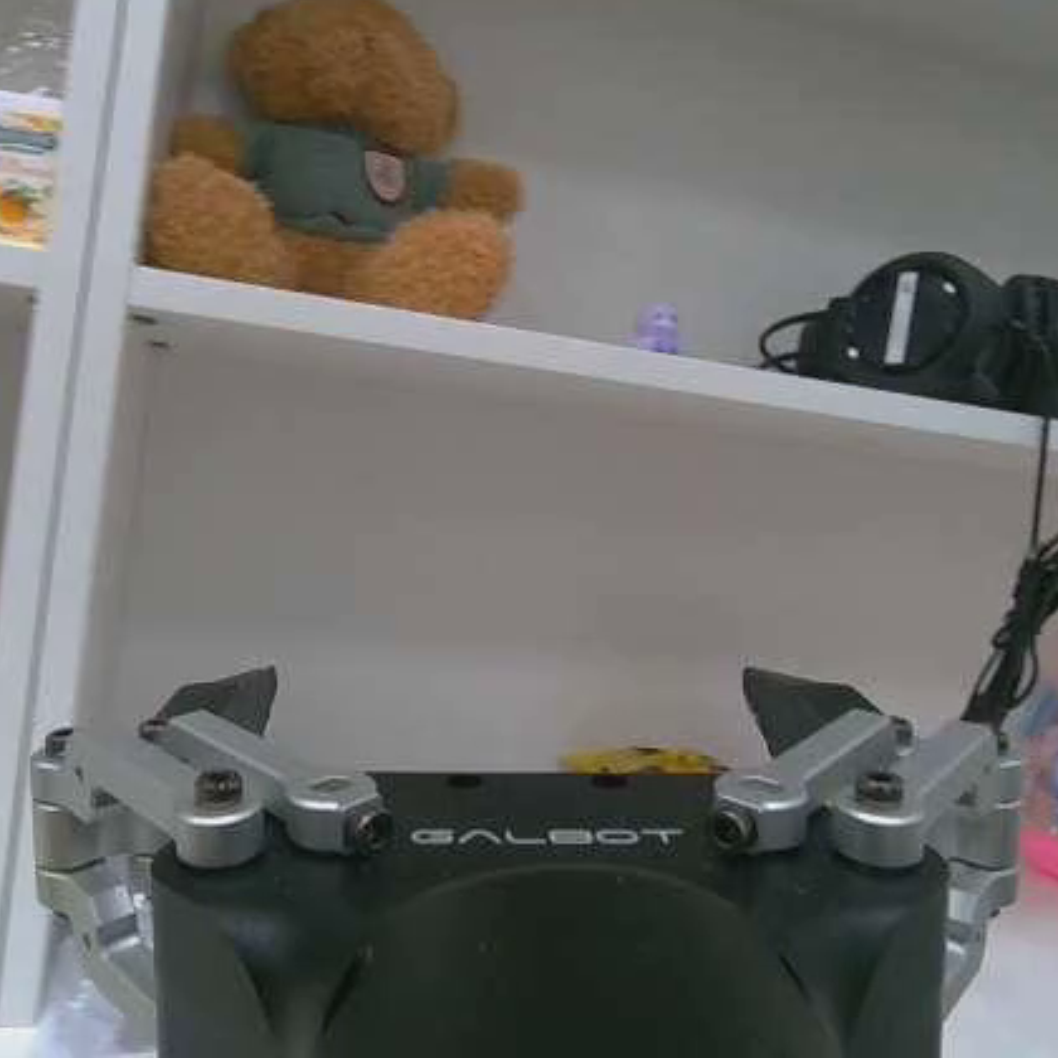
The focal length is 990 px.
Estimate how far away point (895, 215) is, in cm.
82.5
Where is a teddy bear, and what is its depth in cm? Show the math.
Pixel: (328, 195)
Opposite edges: (188, 117), (516, 172)
Apparent size = √((516 - 188)² + (172 - 117)²) = 333 px
Actual size ≈ 20.5 cm
Depth = focal length × actual size / apparent size = 990 × 20.5 / 333 = 60.9 cm
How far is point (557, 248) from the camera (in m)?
0.751
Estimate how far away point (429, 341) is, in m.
0.478
